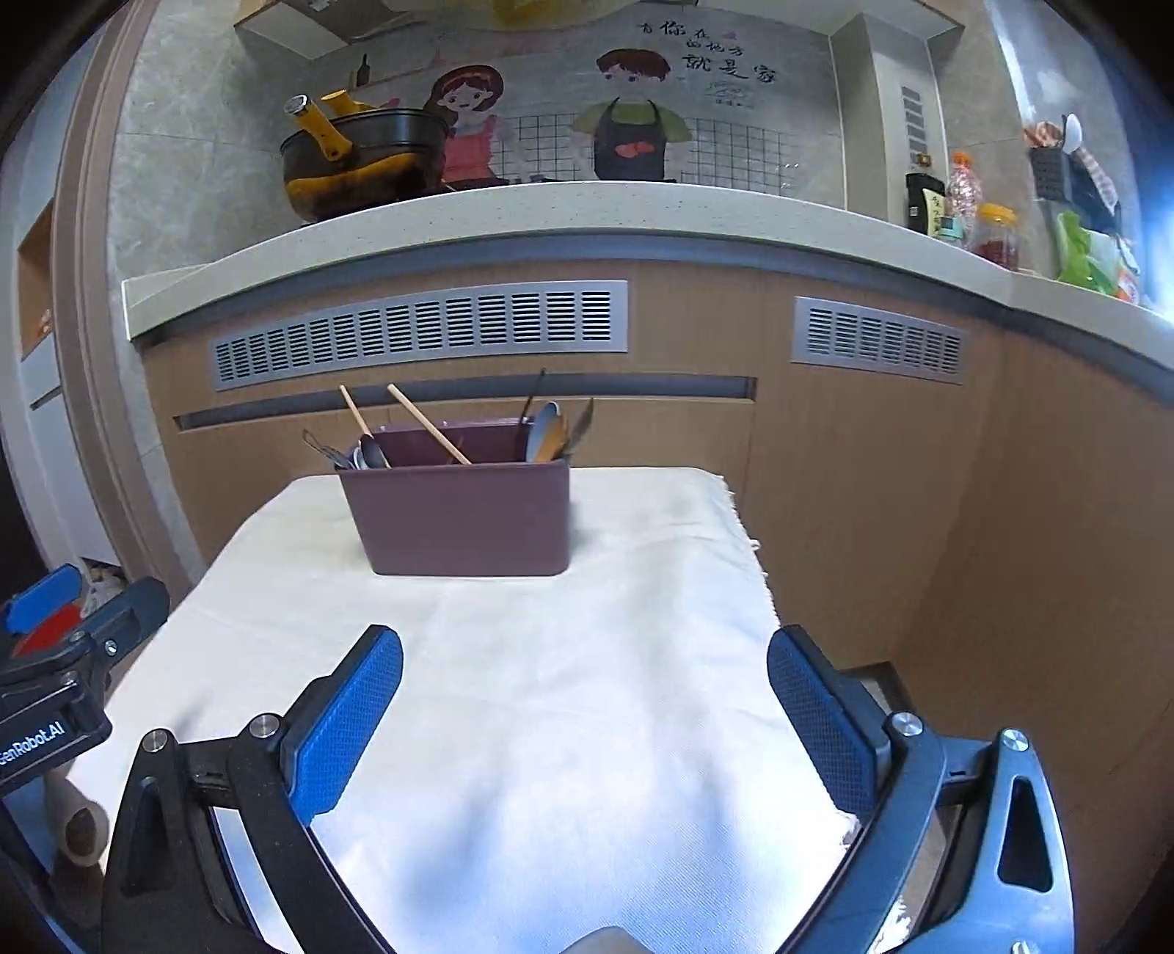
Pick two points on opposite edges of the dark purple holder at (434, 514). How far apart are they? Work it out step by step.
Real size ~ 12.8 cm
Opposite edges: (453, 425), (455, 575)
Size in pixels = sqrt((455 - 453)**2 + (575 - 425)**2) = 150 px
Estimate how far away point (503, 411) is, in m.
0.507
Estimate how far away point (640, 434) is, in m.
0.514
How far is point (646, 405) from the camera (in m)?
0.498
